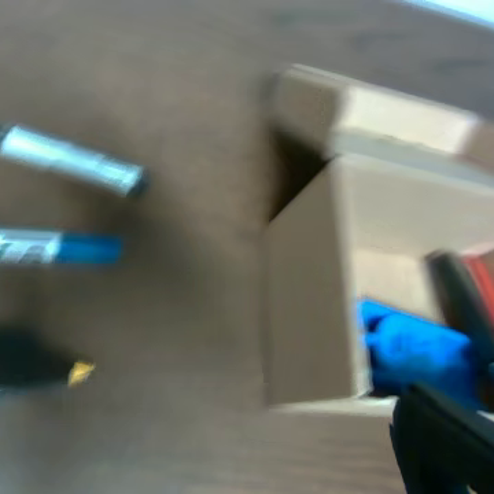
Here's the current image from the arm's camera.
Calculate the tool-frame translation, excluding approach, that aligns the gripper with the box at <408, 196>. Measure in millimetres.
149 to the right, then 27 down

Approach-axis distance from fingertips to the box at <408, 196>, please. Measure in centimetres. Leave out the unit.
20.9

